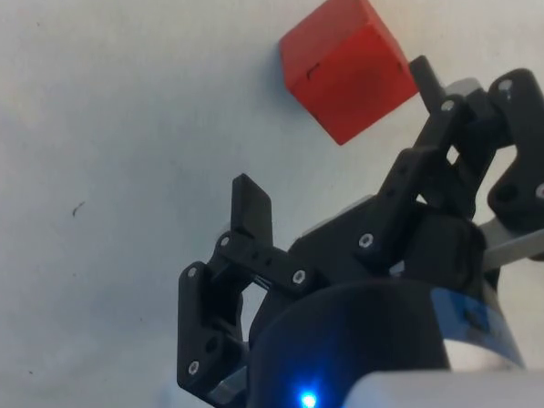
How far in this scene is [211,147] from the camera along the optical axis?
1.157 ft

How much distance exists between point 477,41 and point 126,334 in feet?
1.164

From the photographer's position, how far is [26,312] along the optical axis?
0.452 m

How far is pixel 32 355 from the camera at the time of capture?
1.610ft

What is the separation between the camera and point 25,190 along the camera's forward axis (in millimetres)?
369

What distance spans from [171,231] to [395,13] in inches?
8.26

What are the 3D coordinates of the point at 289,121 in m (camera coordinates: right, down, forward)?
(0.011, -0.051, 0.342)

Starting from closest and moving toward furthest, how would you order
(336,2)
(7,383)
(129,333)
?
(336,2) < (129,333) < (7,383)

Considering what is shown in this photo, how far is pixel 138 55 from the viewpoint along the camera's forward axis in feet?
1.013

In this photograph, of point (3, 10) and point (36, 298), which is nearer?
point (3, 10)

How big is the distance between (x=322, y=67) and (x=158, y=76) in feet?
0.343

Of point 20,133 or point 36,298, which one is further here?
point 36,298

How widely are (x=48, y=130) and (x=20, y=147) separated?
0.077 feet

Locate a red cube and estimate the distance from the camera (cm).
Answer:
(345, 61), 26.3 cm

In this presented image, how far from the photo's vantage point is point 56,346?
1.589 ft

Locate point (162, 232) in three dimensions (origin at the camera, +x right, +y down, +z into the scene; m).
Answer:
(-0.079, 0.021, 0.400)

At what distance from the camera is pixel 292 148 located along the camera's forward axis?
35.7 cm

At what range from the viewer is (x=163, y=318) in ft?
1.525
